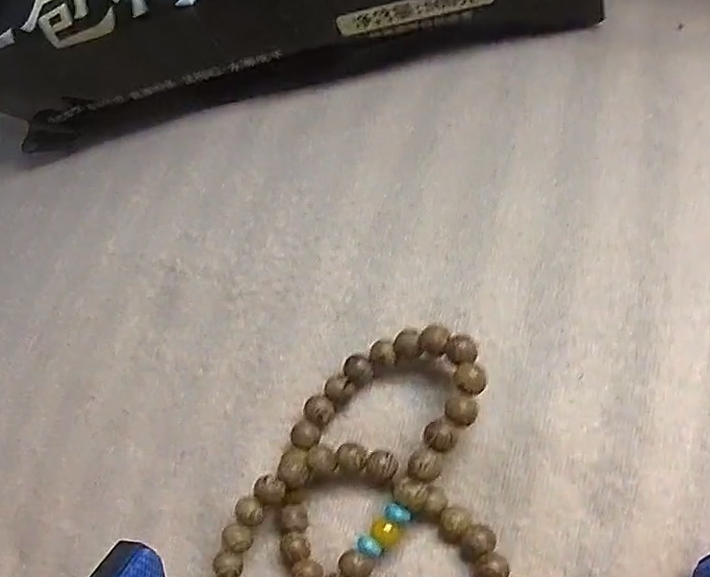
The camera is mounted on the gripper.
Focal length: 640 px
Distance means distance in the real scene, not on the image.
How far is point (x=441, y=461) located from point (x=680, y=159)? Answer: 9.6 cm
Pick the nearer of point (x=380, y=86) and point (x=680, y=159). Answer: point (x=680, y=159)
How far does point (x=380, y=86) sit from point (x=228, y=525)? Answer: 13.5 cm
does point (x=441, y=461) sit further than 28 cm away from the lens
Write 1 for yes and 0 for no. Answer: 0
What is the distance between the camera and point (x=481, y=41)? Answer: 18.8 cm
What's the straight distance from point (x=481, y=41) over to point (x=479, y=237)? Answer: 7.5 cm
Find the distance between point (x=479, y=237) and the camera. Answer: 15.3 cm
